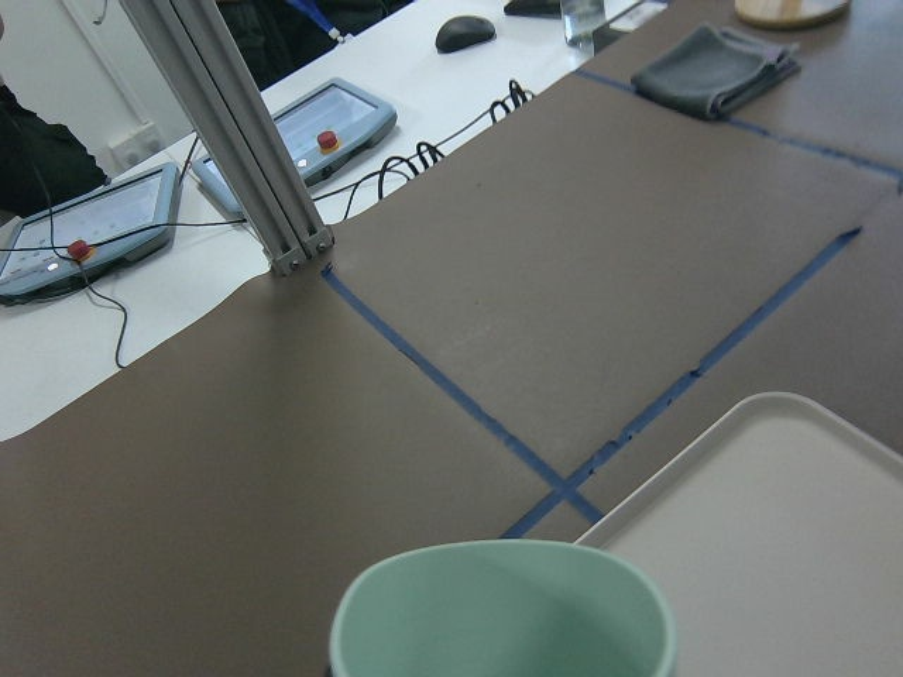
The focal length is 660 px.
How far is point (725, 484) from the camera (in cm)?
40.3
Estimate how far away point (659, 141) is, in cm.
66.8
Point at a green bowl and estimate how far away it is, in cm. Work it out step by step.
Pixel: (607, 619)
Endpoints: (339, 608), (668, 608)
Size in pixels = 668 - 339 = 329 px
True size: about 8.4 cm
Depth = focal length * true size / size in pixels = 660 * 8.4 / 329 = 16.9 cm
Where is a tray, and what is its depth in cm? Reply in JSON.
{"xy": [766, 532], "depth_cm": 37.8}
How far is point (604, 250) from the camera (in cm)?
57.8
